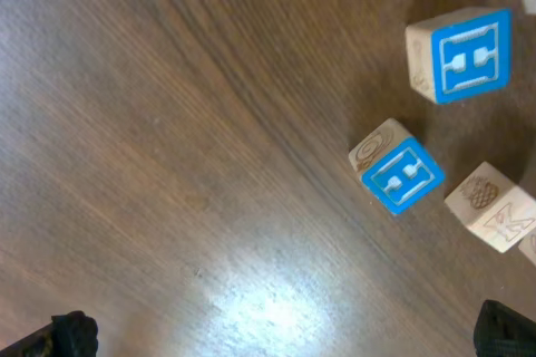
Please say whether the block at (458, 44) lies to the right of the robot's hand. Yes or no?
yes
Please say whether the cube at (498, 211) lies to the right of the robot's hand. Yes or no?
yes
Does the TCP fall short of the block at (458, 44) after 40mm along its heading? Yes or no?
yes
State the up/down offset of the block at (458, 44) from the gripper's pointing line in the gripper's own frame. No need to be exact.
up 66mm
